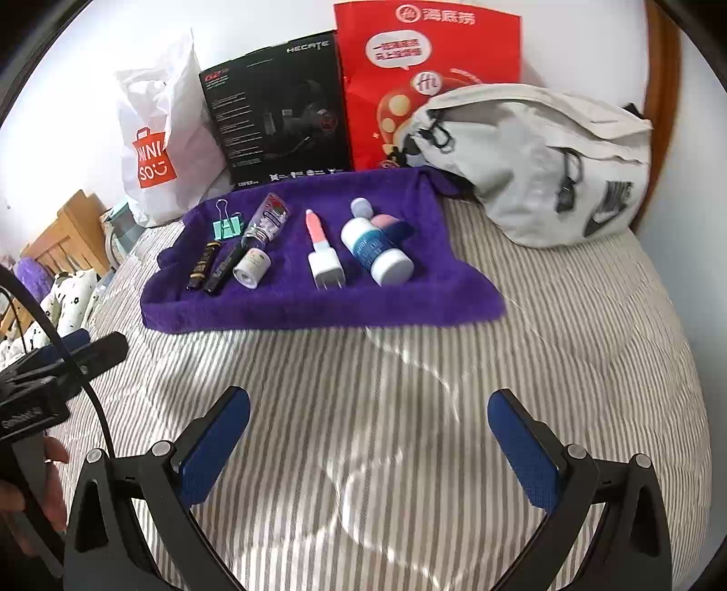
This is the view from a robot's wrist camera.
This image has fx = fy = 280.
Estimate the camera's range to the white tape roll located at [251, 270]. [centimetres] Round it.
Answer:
26 cm
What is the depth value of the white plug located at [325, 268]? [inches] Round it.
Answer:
10 in
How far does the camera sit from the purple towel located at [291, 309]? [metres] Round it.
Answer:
0.23 m
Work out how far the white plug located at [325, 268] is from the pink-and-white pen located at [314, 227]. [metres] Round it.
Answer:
0.09 m
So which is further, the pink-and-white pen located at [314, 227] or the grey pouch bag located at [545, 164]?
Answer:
the pink-and-white pen
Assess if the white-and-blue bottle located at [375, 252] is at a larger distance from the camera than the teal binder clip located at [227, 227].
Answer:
no
